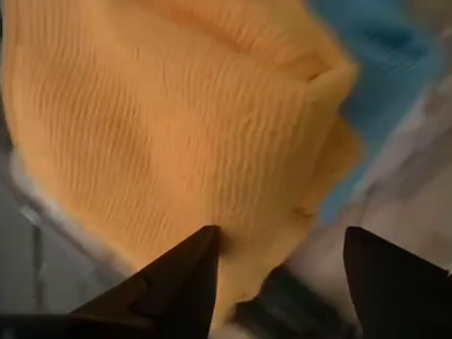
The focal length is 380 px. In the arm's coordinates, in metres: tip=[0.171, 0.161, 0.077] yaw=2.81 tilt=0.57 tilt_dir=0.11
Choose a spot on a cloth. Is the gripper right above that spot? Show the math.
Cloth: pixel (356, 9)
Spot straight below the gripper: (375, 128)
Offset right in the picture ≈ -0.008 m
Offset up in the picture ≈ 0.055 m
Picture right, in the arm's axes = (cos(yaw), sin(yaw)) = (cos(2.81), sin(2.81)) = (-0.946, 0.326)
Picture up, in the arm's axes = (-sin(yaw), cos(yaw)) = (-0.326, -0.946)
Move = offset right * picture right + offset up * picture up = -0.008 * (-0.946, 0.326) + 0.055 * (-0.326, -0.946) = (-0.010, -0.055) m
New position = tip + move = (0.171, 0.161) + (-0.010, -0.055) = (0.161, 0.106) m
Distance to move = sqrt((-0.010)^2 + (-0.055)^2) = 0.056 m
Lined up (within 0.02 m)? 0.056 >= 0.02, so no
